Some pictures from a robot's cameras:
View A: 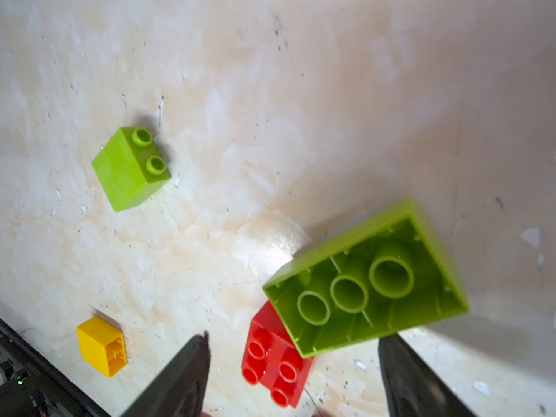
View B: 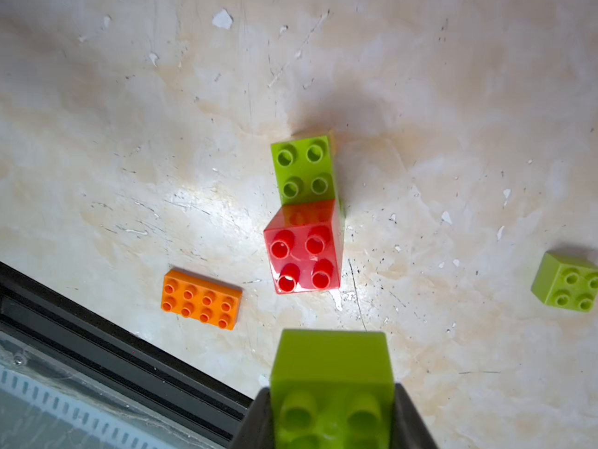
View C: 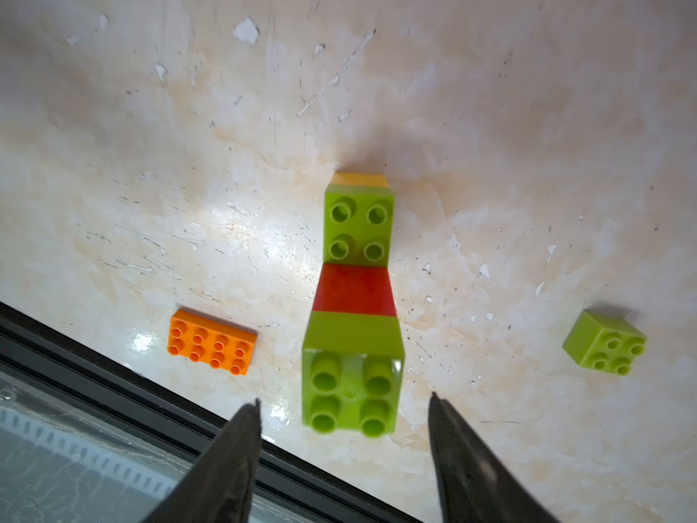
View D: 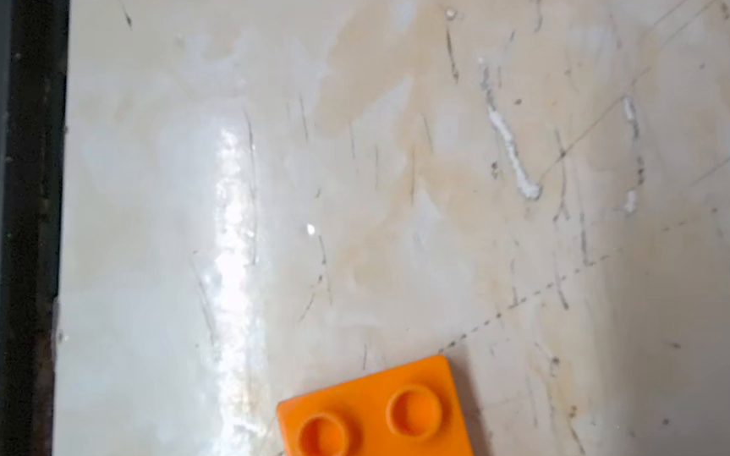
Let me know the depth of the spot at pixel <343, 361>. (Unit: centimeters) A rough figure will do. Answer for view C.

About 9 cm

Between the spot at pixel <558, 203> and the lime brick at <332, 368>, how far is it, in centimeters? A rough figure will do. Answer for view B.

About 22 cm

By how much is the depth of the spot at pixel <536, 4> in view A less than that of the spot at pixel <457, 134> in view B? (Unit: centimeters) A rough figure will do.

14 cm

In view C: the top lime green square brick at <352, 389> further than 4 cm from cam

Yes

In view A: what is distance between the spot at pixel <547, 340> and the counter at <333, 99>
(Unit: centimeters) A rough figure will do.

About 11 cm

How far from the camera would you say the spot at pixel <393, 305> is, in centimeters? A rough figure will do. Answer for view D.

About 11 cm

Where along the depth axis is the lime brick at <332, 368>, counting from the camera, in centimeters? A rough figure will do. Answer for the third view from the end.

About 8 cm

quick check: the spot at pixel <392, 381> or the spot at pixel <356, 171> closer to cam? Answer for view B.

The spot at pixel <392, 381>

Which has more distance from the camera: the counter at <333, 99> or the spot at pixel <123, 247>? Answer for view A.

The spot at pixel <123, 247>

